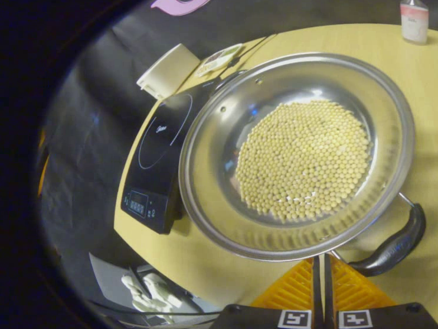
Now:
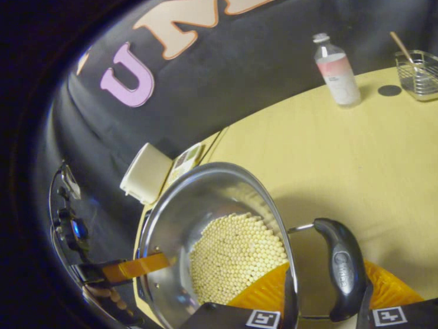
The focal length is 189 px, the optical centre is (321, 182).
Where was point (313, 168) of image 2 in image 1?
hidden
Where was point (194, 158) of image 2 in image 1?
[230, 56]
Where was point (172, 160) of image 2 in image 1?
[200, 58]
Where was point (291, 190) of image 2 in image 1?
hidden
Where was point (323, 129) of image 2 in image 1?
[389, 52]
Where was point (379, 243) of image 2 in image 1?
out of view
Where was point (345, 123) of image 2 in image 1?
[411, 54]
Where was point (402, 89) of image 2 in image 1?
out of view
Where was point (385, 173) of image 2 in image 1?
out of view
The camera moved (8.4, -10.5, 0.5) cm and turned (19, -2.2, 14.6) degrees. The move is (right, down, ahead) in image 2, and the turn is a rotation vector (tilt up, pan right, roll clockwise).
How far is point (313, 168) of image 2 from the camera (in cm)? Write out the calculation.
Match in image 1: hidden, so can't triangulate
Depth by eye: about 31.9 cm
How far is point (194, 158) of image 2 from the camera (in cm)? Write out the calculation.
Match in image 1: (230, 56)
Lens distortion: too large to triangulate
Depth by eye: about 51.2 cm
